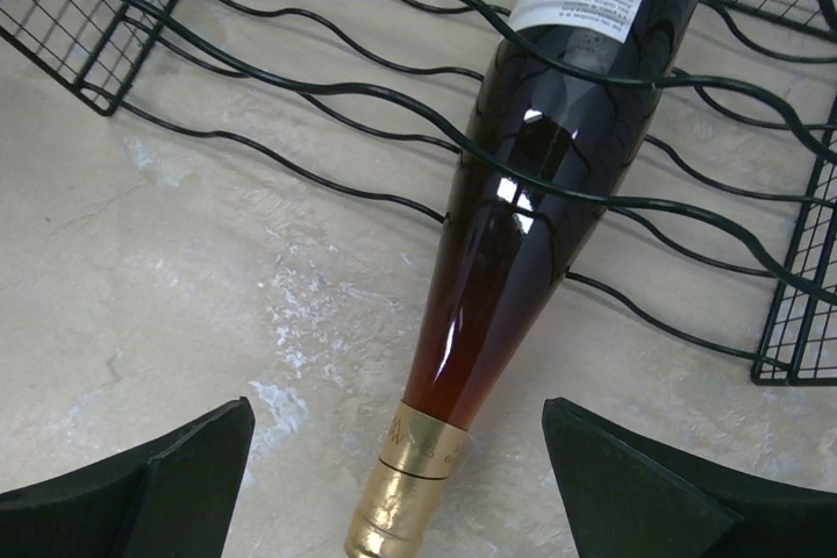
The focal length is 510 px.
- TCP lateral offset to the gold cap (millimetres; count right as positive): 2
- fingertip plane to the bottle located at (558,124) (millimetres): 98
- left or right from the fingertips to the bottle located at (558,124): right
- the gold cap approach depth from the jaw tips (millimetres): 7
